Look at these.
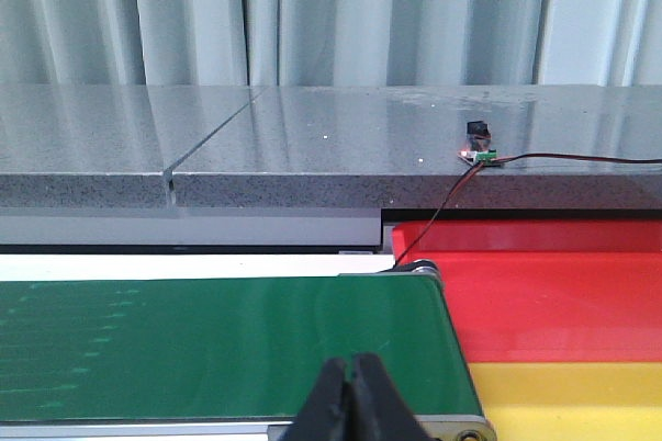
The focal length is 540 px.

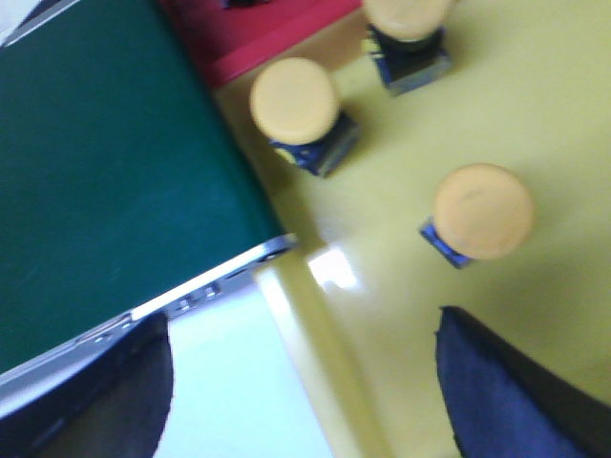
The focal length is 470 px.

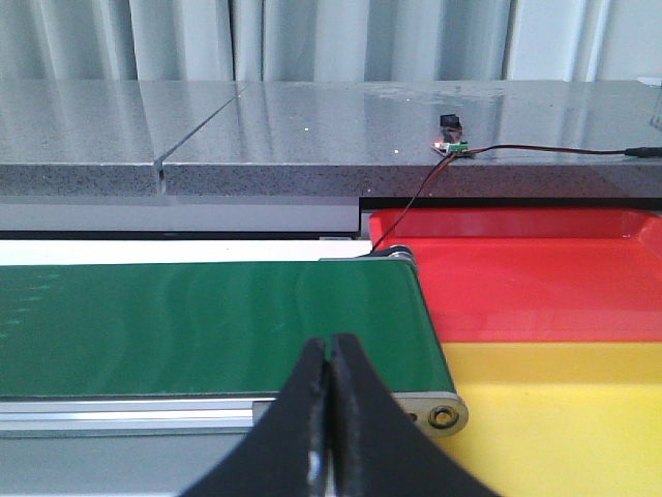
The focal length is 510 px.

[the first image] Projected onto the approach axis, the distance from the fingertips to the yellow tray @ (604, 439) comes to 7.2 in.
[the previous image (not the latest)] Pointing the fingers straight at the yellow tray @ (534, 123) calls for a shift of 4.8 in to the right and 1.1 in up.
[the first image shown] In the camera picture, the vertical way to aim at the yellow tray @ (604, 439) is down.
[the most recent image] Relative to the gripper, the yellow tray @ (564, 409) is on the right.
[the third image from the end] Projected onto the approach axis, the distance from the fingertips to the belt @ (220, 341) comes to 7.6 in.
